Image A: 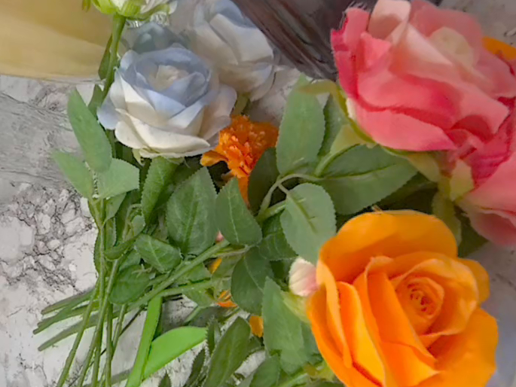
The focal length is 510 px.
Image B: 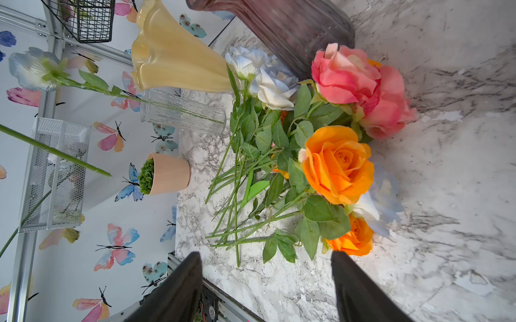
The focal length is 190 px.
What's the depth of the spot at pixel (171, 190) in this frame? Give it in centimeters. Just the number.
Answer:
65.8
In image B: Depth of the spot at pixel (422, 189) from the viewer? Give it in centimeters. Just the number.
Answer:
20.4
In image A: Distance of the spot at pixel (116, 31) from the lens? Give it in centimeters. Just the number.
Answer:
35.6
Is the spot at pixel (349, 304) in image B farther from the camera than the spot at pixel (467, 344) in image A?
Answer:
no
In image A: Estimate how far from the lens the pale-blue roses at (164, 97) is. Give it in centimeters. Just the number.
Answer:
29.1
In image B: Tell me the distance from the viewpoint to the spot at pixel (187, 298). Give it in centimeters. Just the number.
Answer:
8.4
